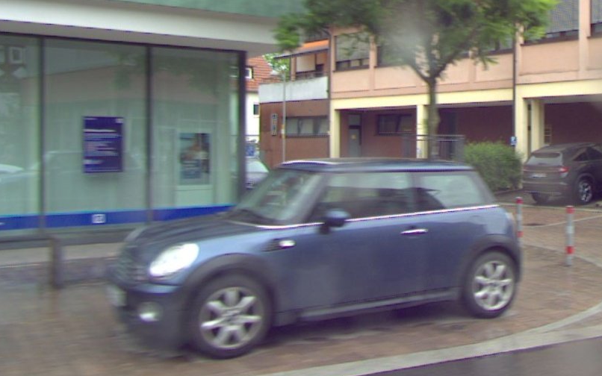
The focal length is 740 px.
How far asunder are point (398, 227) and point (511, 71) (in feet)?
67.0

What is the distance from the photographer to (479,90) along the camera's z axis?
27.7 metres

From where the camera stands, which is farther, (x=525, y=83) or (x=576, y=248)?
(x=525, y=83)

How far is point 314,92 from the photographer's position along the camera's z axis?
36106mm

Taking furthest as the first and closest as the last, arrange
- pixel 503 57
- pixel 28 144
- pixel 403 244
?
pixel 503 57 > pixel 28 144 > pixel 403 244

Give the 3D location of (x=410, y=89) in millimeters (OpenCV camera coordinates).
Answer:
(4664, -4037, 30811)

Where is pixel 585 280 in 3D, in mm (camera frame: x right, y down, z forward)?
(3800, 1202, 9438)

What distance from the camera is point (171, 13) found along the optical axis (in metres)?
11.1

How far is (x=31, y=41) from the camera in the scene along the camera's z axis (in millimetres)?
11706

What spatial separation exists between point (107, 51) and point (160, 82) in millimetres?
974

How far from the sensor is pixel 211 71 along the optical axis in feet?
43.1

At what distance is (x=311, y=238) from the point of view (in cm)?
592

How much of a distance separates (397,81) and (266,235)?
26.4 m

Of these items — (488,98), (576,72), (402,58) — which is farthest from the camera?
(488,98)

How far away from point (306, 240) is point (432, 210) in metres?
1.20

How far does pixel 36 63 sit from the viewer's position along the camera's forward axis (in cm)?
1168

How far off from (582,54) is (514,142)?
13.1ft

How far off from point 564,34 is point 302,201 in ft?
65.9

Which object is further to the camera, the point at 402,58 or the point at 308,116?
the point at 308,116

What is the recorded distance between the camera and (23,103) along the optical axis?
11.9m

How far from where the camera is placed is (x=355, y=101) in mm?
33764

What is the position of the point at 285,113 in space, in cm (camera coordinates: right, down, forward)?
(-70, -371, 3855)

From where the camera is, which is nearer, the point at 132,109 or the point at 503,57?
the point at 132,109
